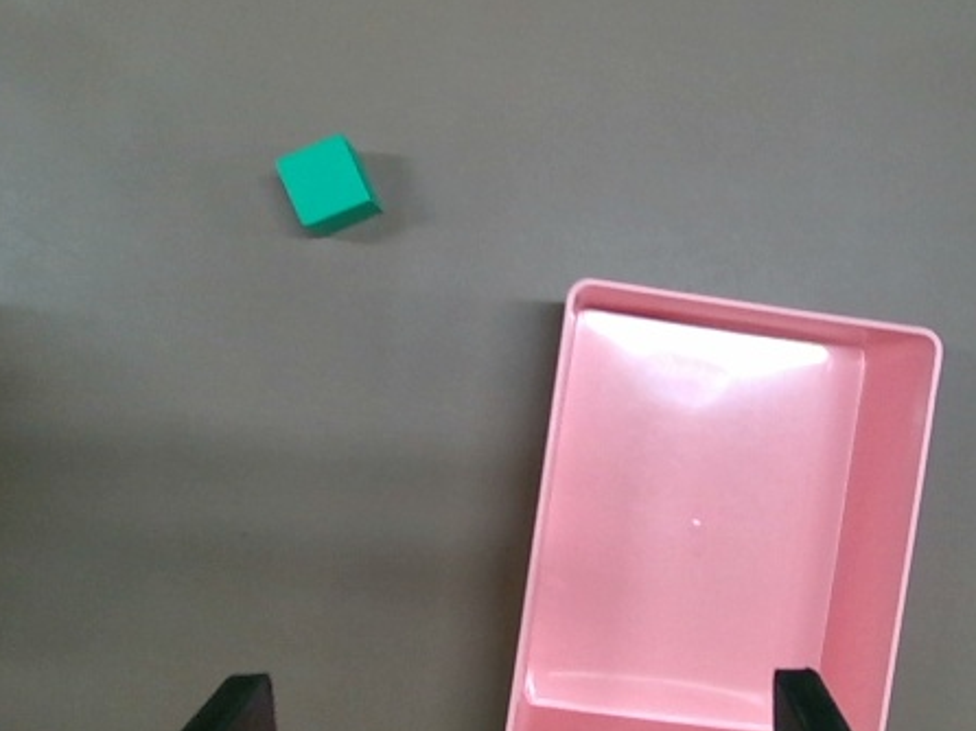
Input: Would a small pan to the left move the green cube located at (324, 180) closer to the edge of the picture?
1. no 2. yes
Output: 1
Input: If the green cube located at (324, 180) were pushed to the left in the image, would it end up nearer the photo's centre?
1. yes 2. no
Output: 2
